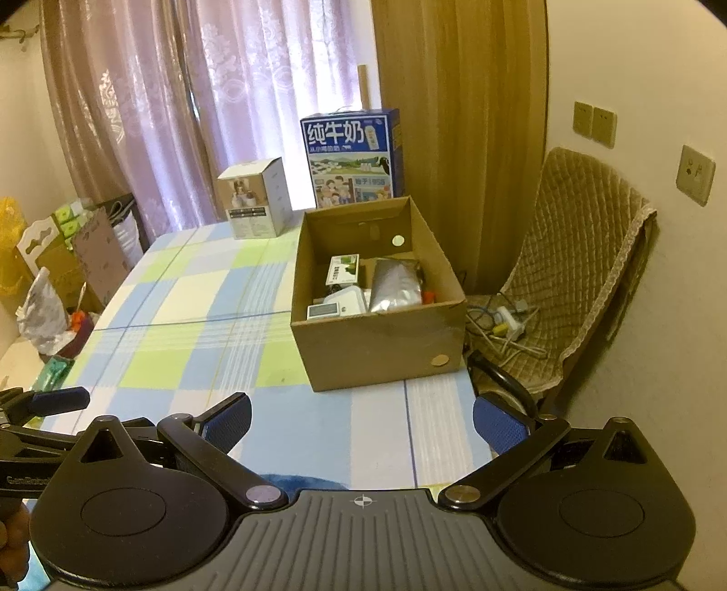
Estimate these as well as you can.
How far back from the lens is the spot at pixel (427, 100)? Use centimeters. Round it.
77 centimeters.
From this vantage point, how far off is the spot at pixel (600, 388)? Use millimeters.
763 millimeters.
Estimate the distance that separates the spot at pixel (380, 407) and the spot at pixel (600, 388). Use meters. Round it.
0.72 meters.
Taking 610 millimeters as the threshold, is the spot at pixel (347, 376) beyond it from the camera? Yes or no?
No.
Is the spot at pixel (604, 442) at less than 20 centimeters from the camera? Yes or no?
Yes.
